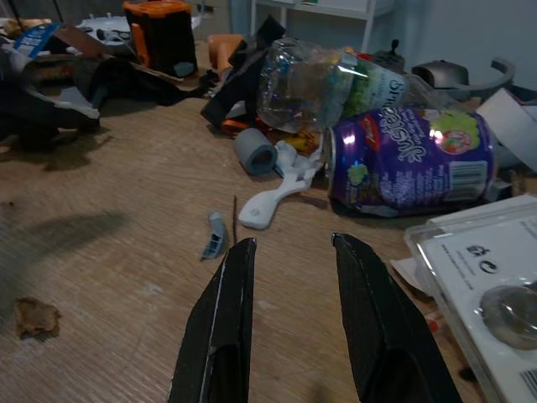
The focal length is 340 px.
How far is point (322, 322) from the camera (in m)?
0.172
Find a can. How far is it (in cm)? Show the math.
Location: (409, 159)
Opposite edges: (328, 167), (494, 153)
Size in pixels = sqrt((494 - 328)^2 + (167 - 153)^2) = 167 px
Actual size ≈ 10.2 cm
Depth = focal length * actual size / size in pixels = 340 * 10.2 / 167 = 20.8 cm
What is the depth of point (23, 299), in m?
0.187
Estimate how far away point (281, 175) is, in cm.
29.4
